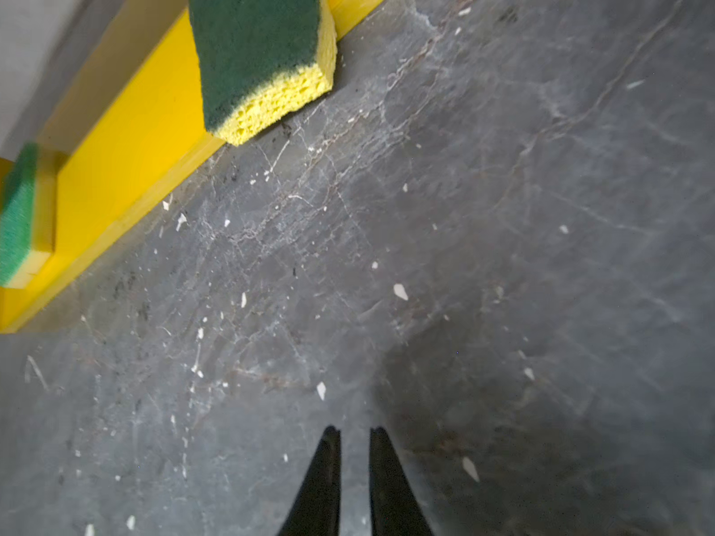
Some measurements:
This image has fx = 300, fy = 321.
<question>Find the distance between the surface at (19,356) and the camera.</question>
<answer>About 30.8 cm.</answer>
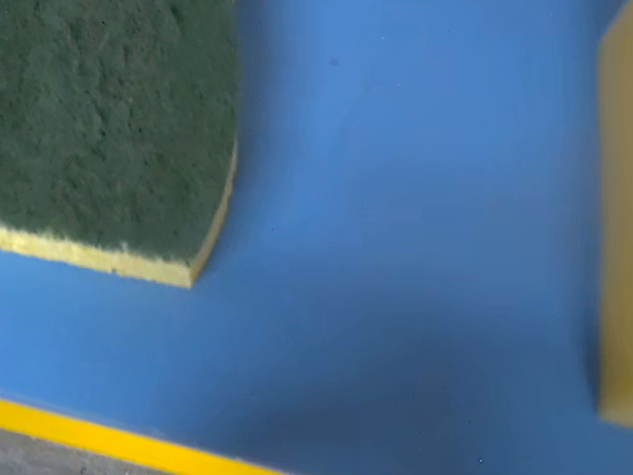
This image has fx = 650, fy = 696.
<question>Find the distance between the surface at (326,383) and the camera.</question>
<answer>About 15.2 cm.</answer>
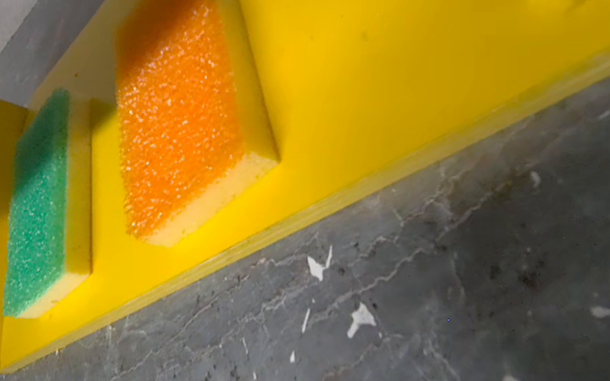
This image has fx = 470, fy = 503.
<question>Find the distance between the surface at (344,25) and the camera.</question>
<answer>About 16.5 cm.</answer>
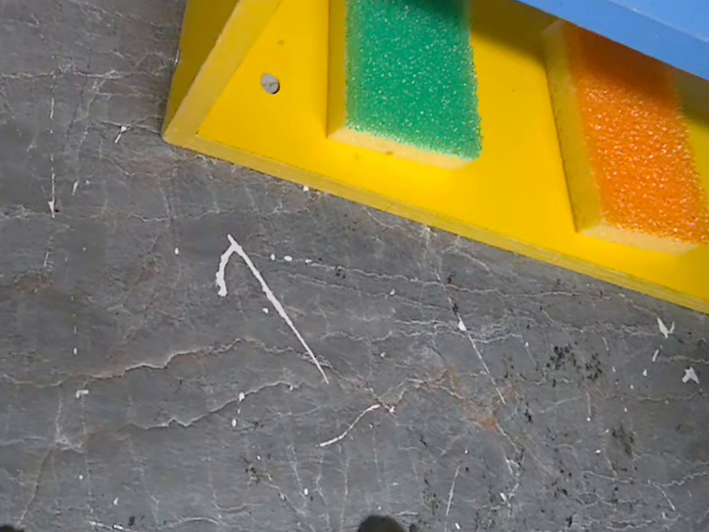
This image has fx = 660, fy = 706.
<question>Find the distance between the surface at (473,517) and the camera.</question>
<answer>About 30.2 cm.</answer>
